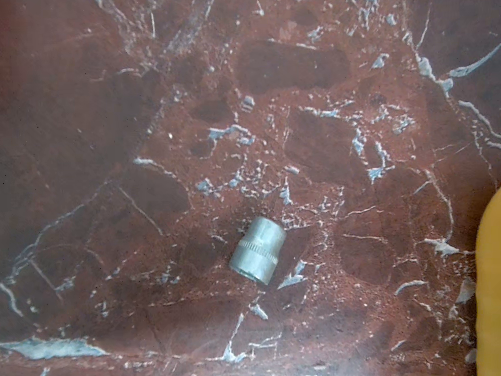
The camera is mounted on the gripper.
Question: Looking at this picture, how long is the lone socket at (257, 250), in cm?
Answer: It comes to about 2.4 cm.

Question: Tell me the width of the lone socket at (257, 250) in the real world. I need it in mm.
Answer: Around 17 mm across.

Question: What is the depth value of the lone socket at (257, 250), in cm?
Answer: That's 13.5 cm.

